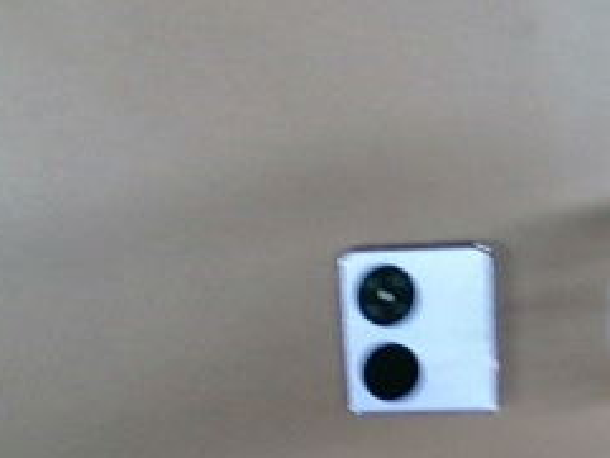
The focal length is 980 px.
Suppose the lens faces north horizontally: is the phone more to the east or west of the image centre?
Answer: East
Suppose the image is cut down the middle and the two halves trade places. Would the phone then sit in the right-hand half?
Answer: No
